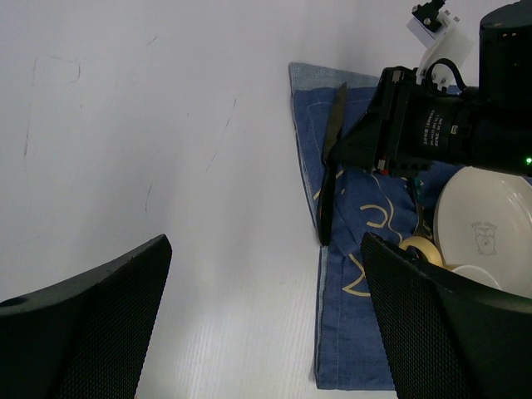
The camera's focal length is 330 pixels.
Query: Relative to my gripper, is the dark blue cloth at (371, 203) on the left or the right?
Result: Right
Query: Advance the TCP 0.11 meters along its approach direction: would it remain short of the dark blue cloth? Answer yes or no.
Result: Yes
